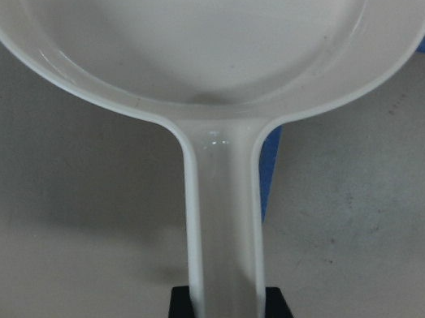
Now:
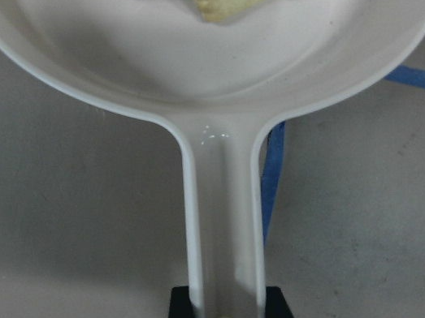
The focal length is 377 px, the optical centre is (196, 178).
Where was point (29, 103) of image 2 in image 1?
hidden
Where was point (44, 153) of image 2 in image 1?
[64, 123]
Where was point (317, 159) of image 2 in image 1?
[314, 120]
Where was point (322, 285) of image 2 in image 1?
[320, 235]
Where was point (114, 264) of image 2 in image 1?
[132, 221]
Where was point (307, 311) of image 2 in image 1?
[307, 259]
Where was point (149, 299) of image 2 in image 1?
[164, 252]
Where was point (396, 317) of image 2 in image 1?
[388, 262]
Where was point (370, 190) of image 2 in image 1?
[363, 147]
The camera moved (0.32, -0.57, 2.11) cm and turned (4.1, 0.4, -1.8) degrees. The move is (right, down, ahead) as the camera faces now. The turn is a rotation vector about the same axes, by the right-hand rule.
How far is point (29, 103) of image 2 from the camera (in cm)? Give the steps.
Match in image 1: hidden, so can't triangulate
Depth by eye ≈ 20.1 cm
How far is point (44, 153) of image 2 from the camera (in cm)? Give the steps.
Match in image 1: (64, 123)
Lens distortion: small
Without the rotation = (64, 123) rotated by (-4.1, -0.4, 1.8) degrees = (63, 146)
Parallax in x = 63 − 44 = 19 px
Pixels from centre = 63 − 196 = -133 px
Depth = (focal length × move right − pixels from centre × move ahead) ÷ parallax = (377 × 0.32 − (-133) × 2.11) ÷ 19 = (120.64 − (-280.63)) ÷ 19 = 401.27 ÷ 19 = 21.1 cm
